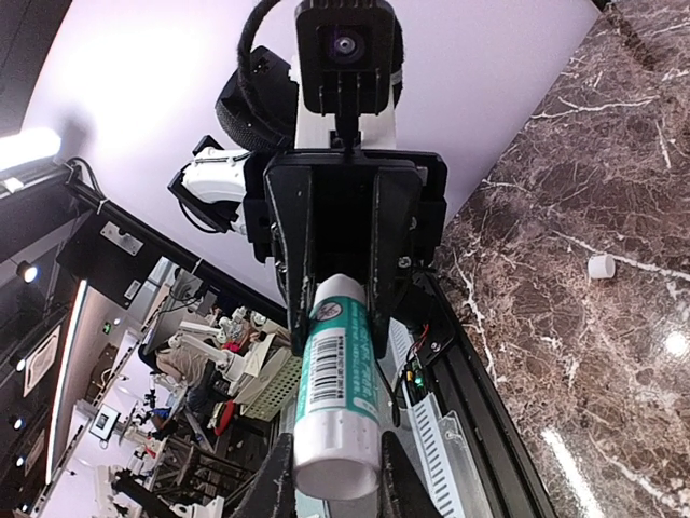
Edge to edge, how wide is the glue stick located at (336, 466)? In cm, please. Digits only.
2.1
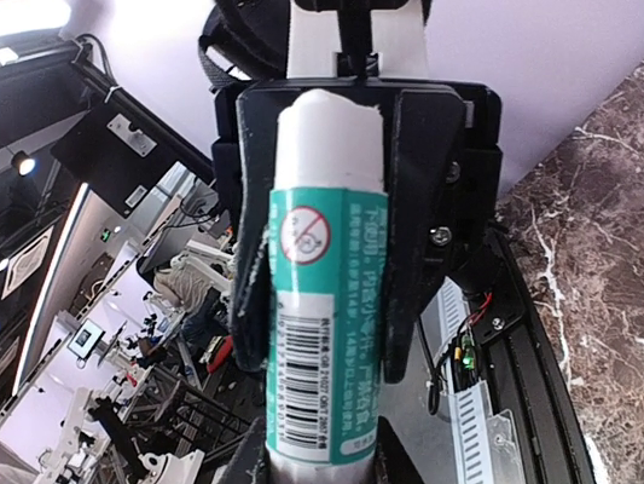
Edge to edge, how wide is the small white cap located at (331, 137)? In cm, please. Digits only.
1.9
